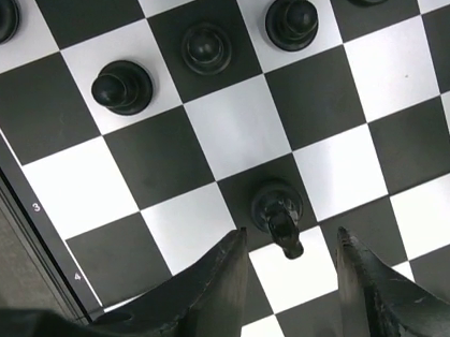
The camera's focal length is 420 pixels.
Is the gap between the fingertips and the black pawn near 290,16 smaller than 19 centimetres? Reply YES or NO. YES
